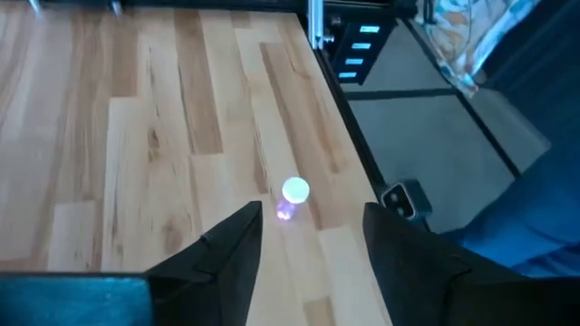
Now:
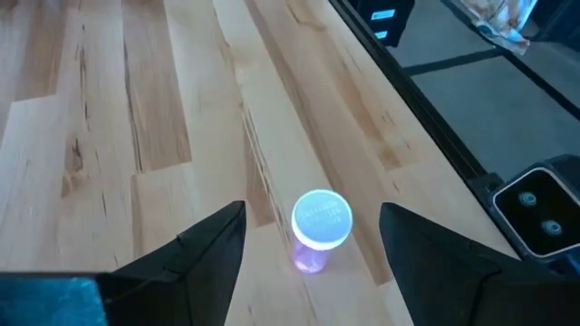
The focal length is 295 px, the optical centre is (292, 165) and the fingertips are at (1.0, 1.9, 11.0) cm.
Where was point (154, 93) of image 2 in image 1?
[199, 105]
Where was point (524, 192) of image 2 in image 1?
[393, 194]
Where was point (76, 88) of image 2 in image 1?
[149, 94]
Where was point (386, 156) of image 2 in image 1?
[332, 165]
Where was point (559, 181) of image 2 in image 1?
[406, 191]
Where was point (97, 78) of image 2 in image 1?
[162, 89]
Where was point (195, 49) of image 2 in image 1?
[225, 78]
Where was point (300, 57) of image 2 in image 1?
[291, 95]
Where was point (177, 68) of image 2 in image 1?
[214, 89]
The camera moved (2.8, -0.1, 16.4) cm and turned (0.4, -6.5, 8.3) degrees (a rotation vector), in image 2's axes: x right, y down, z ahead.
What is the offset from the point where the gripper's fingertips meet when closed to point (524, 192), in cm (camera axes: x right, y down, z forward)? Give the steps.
Match in image 1: (393, 194)
Lens distortion: small
Without the rotation = (393, 194) rotated by (-0.4, 6.5, -8.3) degrees = (436, 179)
Shift in x = 436 - 524 = -88 px
Pixels from centre = 436 - 292 = 144 px
Depth = (focal length * move right - pixels from centre * move ahead) / shift = (295 * 2.8 - 144 * 16.4) / (-88) = (826 - 2361.6) / (-88) = -1535.6 / (-88) = 17.4 cm
Right of the camera ≈ 13.9 cm
Down from the camera ≈ 1.6 cm
Offset = (right, down, depth) - fingertips = (13.9, 1.6, 17.4) - (1.0, 1.9, 11.0) = (12.9, -0.3, 6.4) cm
Between the fingers? no
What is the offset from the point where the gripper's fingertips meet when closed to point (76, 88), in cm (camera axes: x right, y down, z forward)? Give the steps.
Match in image 1: (149, 94)
Lens distortion: small
Without the rotation = (149, 94) rotated by (-0.4, 6.5, -8.3) degrees = (180, 117)
Shift in x = 180 - 76 = 104 px
Pixels from centre = 180 - 292 = -112 px
Depth = (focal length * move right - pixels from centre * move ahead) / shift = (295 * 2.8 - (-112) * 16.4) / 104 = (826 - (-1836.8)) / 104 = 2662.8 / 104 = 25.6 cm
Right of the camera ≈ -19.0 cm
Down from the camera ≈ -6.9 cm
Offset = (right, down, depth) - fingertips = (-19.0, -6.9, 25.6) - (1.0, 1.9, 11.0) = (-20.0, -8.8, 14.6) cm
Between the fingers? no
